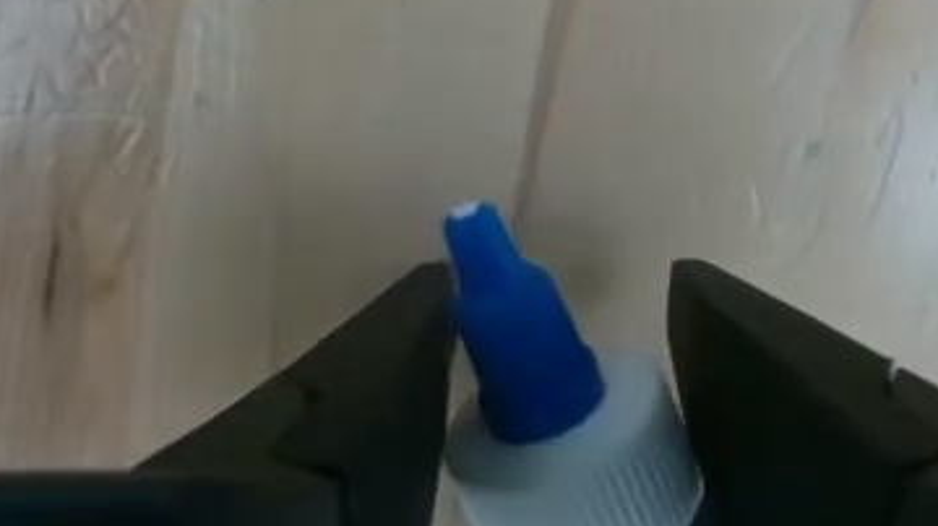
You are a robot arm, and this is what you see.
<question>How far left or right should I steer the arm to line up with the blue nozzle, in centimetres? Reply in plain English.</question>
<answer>0.8 cm left.</answer>
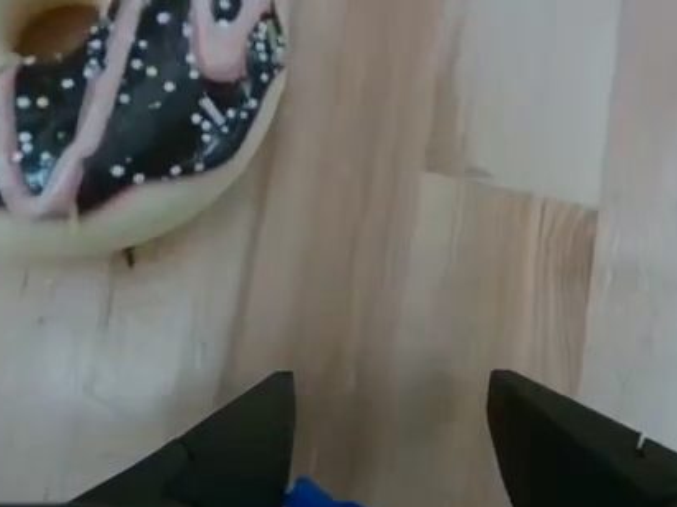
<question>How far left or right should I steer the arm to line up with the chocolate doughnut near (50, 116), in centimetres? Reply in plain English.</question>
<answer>5.6 cm left.</answer>
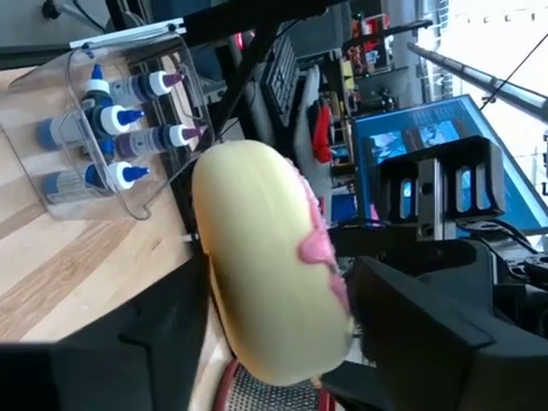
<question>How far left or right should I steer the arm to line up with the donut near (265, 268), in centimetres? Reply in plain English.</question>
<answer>0.6 cm left.</answer>
